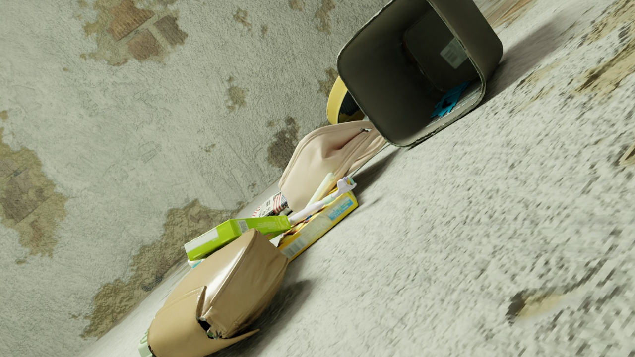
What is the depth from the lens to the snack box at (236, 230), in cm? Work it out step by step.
Opposite edges: (184, 248), (288, 217)
Physical size parallel to the image plane ≈ 15.8 cm
Apparent size = sqrt((288 - 184)^2 + (248 - 217)^2) = 109 px
Focal length ≈ 460 px
Distance = focal length * physical size / apparent size = 460 * 15.8 / 109 = 66.7 cm
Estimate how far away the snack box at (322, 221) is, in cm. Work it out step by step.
Opposite edges: (281, 252), (353, 194)
Physical size parallel to the image plane ≈ 14.6 cm
Apparent size = sqrt((353 - 281)^2 + (252 - 194)^2) = 92 px
Distance = focal length * physical size / apparent size = 460 * 14.6 / 92 = 73.0 cm
